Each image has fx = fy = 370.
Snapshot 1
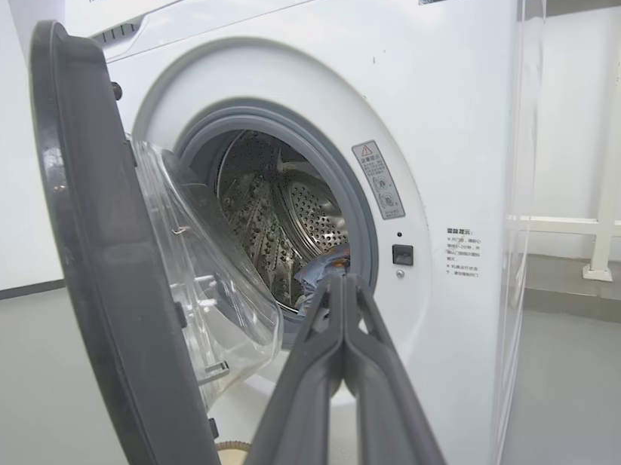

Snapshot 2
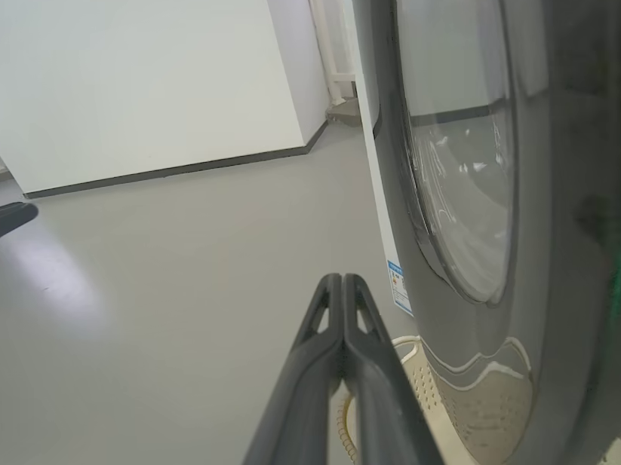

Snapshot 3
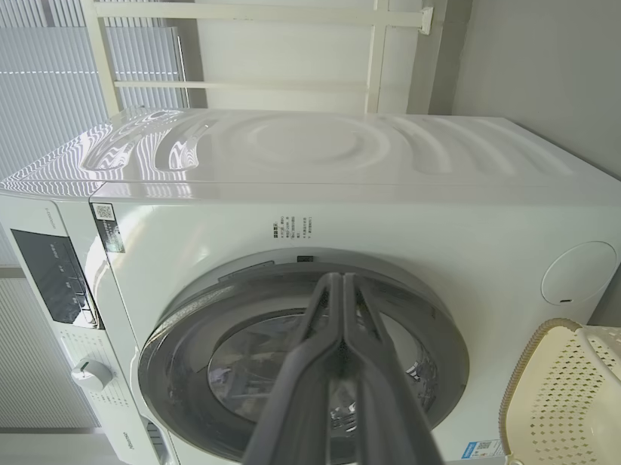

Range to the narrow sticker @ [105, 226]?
16.8 in
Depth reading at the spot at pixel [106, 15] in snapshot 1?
19.1 in
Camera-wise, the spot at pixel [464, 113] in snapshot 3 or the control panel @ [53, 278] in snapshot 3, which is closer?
the control panel @ [53, 278] in snapshot 3
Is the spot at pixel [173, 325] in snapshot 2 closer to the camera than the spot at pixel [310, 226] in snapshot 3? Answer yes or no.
no
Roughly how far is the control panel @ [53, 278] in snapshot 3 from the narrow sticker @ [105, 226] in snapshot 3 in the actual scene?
4.8 in
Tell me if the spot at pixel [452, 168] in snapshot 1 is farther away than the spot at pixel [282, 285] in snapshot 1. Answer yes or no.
no
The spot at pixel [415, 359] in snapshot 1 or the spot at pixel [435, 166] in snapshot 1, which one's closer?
the spot at pixel [435, 166] in snapshot 1
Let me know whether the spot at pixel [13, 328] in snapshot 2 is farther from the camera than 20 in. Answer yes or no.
yes
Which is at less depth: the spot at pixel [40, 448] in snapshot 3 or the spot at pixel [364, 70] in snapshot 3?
the spot at pixel [364, 70] in snapshot 3
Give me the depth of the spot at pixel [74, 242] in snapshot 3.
17.3 in
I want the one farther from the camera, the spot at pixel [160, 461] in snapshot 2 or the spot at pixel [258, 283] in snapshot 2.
the spot at pixel [258, 283] in snapshot 2
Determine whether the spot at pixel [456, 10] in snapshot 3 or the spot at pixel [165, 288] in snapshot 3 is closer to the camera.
the spot at pixel [165, 288] in snapshot 3
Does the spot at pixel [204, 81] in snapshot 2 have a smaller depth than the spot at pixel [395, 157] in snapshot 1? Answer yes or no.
no
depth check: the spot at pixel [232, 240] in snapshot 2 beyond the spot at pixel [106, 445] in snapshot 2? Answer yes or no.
yes
